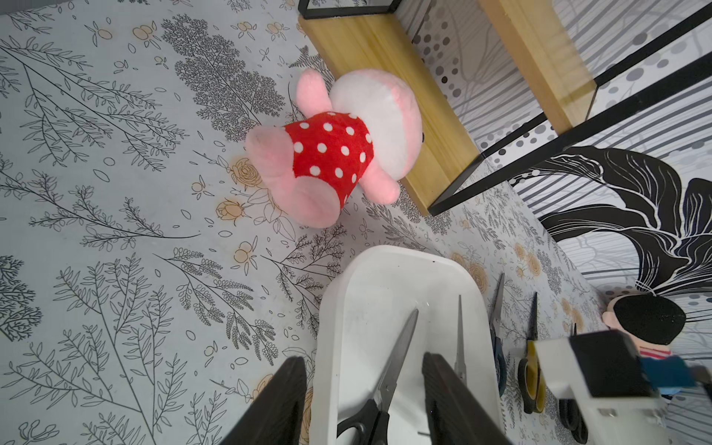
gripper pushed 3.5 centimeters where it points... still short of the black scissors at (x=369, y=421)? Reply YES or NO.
YES
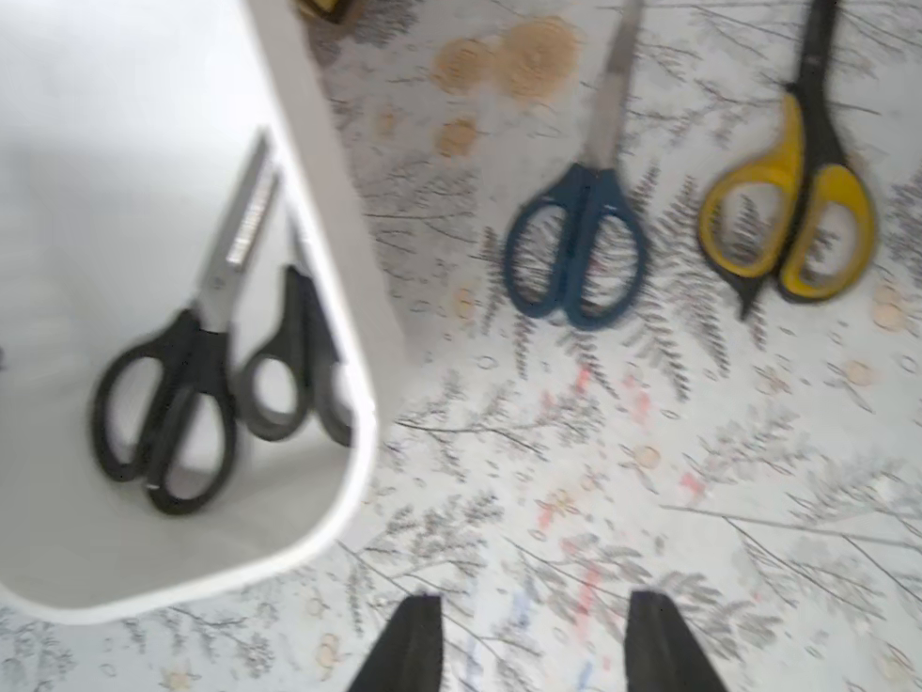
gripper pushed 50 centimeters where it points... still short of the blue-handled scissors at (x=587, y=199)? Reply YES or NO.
NO
